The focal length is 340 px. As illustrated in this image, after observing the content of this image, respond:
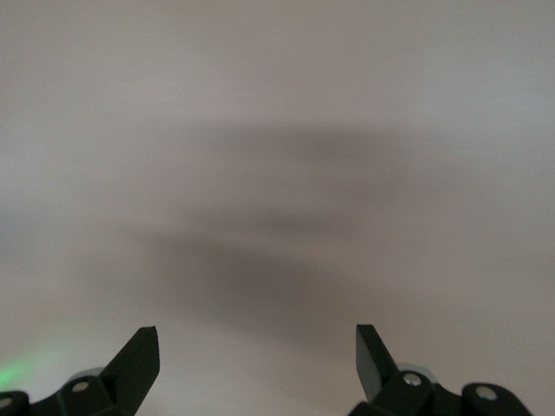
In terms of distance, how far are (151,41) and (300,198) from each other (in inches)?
10.98

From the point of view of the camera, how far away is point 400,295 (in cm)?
38.2

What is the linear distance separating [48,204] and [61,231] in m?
0.051

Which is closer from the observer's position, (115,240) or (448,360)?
(448,360)

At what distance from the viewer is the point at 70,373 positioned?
67.4 cm

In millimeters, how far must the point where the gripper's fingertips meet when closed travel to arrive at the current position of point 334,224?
244

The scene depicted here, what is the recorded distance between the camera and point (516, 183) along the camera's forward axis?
1.031ft

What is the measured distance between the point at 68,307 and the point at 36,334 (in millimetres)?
144

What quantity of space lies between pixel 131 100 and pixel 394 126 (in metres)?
0.349

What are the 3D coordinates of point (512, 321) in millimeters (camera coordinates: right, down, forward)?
(241, 116, 343)

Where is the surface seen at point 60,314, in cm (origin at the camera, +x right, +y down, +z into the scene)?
(-42.3, 20.2, 64.1)

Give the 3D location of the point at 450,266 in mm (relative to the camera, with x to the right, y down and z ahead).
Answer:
(181, 61, 354)

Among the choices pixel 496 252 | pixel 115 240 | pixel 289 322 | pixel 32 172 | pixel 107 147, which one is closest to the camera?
pixel 496 252

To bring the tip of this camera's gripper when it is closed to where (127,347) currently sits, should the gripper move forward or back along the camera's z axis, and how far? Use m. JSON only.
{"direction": "back", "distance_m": 0.035}

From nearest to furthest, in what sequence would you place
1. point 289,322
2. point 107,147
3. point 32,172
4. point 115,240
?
1. point 289,322
2. point 107,147
3. point 115,240
4. point 32,172

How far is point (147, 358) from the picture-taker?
13.8 centimetres

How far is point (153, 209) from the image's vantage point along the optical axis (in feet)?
1.608

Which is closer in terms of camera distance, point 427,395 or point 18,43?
point 427,395

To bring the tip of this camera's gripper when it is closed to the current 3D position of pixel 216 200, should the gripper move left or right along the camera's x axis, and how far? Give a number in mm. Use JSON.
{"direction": "left", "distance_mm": 73}

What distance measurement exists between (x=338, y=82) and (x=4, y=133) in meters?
0.585

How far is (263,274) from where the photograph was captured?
445 millimetres

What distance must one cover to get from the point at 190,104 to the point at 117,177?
17.3 cm

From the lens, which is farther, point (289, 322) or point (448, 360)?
point (289, 322)

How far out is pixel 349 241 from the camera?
0.390 m

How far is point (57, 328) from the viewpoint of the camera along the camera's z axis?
65.4cm

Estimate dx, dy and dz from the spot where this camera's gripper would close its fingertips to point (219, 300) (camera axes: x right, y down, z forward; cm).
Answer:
(-7.5, 7.1, 31.9)

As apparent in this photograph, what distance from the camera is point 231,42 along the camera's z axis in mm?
388
